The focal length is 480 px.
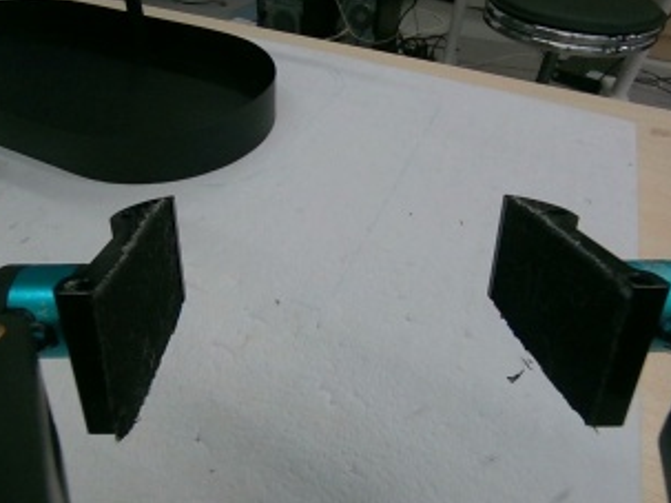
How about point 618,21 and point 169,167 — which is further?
point 618,21

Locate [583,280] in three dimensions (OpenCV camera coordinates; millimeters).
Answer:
(42, 5, 86)

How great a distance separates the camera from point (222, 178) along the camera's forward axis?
26.6 centimetres

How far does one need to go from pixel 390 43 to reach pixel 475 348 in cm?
175.8

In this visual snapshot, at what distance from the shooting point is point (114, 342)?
76 mm

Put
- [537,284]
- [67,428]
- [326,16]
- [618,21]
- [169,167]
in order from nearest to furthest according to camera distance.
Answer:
[537,284], [67,428], [169,167], [618,21], [326,16]

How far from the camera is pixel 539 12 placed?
0.878 meters

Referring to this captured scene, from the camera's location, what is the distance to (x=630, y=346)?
79mm

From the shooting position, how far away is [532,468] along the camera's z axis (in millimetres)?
162

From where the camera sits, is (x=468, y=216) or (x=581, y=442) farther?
(x=468, y=216)

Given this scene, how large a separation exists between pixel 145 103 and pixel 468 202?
0.740 ft

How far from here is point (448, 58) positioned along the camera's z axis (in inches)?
68.84

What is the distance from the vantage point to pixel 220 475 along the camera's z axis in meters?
0.151

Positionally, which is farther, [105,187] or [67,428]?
[105,187]

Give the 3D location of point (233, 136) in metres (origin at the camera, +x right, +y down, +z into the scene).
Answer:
(-0.058, -0.065, 0.267)

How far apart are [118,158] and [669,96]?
6.802 ft

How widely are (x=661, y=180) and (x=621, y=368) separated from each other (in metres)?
0.270

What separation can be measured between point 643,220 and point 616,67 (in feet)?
6.099

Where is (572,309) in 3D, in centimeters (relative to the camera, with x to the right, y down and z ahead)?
(4.2, 1.0, 8.9)

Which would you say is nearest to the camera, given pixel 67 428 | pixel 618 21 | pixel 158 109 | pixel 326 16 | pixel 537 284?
pixel 537 284

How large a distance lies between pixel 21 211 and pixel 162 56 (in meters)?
0.189

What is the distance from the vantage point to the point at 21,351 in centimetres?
6.3

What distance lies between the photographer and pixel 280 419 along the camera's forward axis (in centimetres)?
16.7
